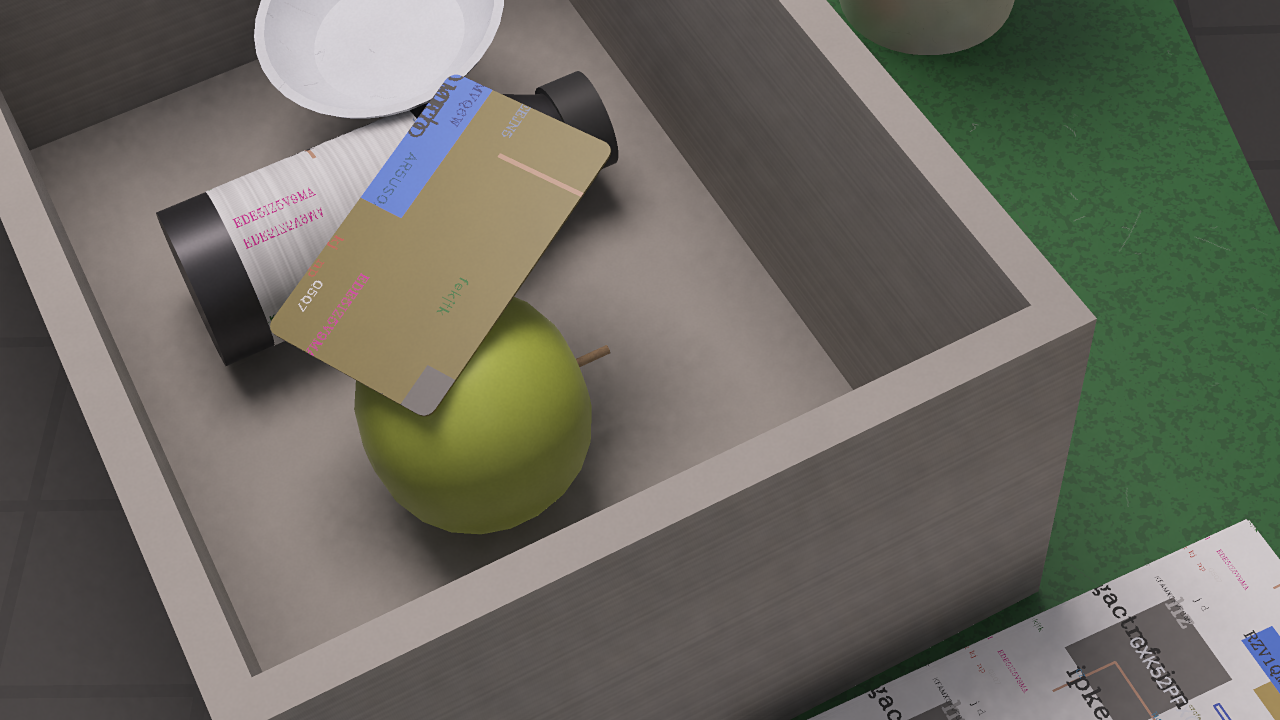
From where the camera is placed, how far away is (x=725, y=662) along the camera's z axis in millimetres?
448

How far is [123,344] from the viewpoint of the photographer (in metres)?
0.572

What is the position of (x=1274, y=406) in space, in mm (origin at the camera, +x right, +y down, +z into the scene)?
(177, 13, 537)

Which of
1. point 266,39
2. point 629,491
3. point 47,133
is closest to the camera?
point 629,491

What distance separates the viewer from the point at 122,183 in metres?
0.610

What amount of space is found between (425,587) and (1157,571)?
191 mm

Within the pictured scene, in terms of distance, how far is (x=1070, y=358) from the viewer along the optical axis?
419mm

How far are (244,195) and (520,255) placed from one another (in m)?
0.098

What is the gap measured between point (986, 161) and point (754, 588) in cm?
21.9

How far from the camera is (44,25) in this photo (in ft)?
1.930

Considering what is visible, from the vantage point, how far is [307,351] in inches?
19.29

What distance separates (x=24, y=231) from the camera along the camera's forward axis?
0.445 meters

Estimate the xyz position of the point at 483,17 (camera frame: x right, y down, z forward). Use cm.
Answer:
(-4.6, -10.1, 57.1)

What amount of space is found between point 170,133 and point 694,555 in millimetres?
295

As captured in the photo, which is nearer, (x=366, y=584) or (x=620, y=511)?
(x=620, y=511)

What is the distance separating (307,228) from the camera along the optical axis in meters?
0.536

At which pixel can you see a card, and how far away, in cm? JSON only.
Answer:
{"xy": [440, 243], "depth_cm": 49.5}

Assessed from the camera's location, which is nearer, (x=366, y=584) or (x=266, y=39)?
(x=366, y=584)
